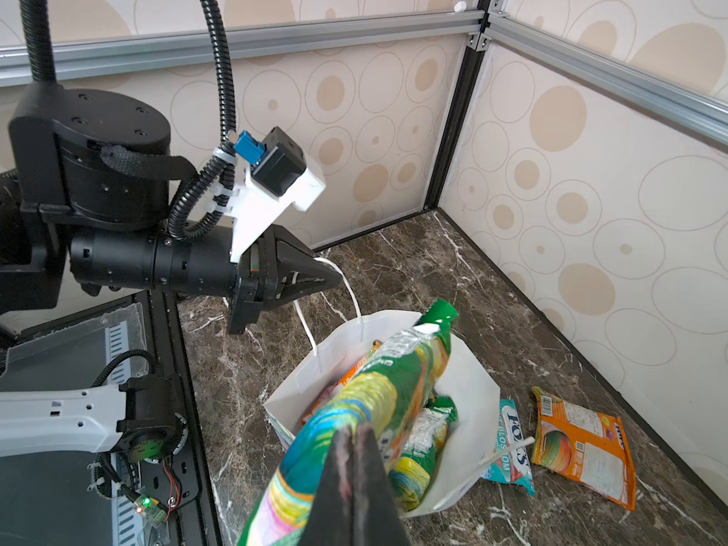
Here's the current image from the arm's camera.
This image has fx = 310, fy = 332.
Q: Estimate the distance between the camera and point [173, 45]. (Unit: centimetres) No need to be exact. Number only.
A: 39
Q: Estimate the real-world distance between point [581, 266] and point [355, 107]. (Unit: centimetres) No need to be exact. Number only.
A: 54
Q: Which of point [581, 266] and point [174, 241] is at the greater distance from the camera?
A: point [581, 266]
